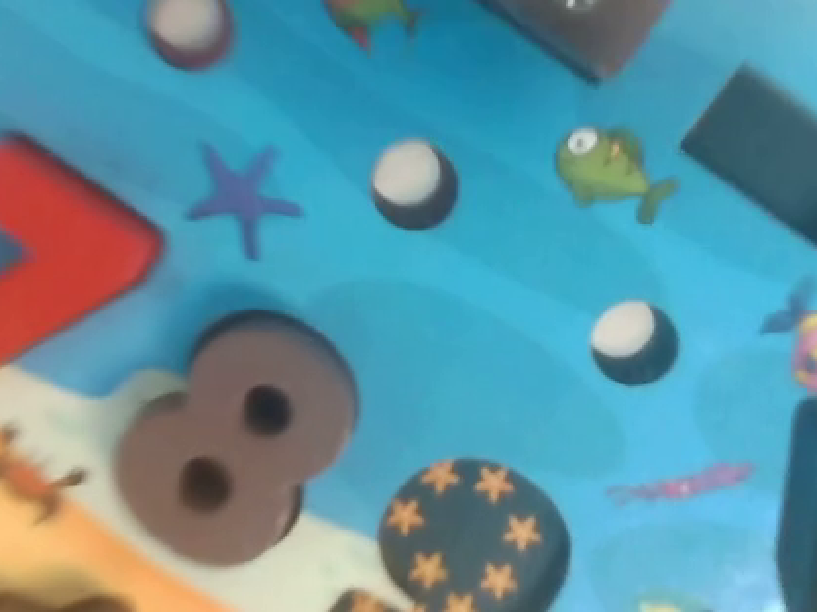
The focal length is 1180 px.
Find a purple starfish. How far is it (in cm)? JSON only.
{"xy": [236, 197], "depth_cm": 18.8}
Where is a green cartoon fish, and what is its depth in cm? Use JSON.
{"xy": [598, 159], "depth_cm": 18.2}
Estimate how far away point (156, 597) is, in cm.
20.2
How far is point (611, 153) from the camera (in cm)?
18.2
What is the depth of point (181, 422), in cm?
18.8
